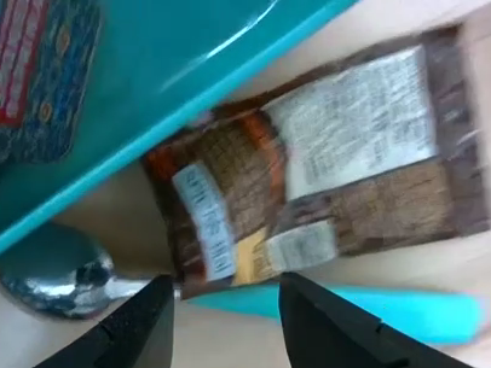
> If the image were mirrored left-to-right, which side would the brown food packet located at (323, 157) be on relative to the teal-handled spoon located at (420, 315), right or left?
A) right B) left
A
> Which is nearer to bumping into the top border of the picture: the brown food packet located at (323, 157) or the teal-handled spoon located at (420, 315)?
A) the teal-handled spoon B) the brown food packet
B
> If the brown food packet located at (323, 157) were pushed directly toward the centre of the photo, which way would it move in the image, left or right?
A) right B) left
B
